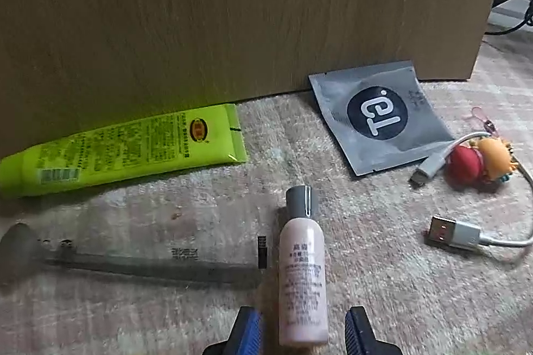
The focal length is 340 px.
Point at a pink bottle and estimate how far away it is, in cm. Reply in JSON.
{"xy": [302, 281], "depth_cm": 13.0}
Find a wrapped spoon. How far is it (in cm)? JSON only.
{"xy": [115, 262], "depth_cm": 13.9}
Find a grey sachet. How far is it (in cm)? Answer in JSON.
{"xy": [381, 113], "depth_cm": 19.0}
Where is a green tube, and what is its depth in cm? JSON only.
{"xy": [120, 151], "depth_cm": 15.6}
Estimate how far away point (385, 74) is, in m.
0.20
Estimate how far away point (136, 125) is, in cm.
16.5
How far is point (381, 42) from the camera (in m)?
0.18
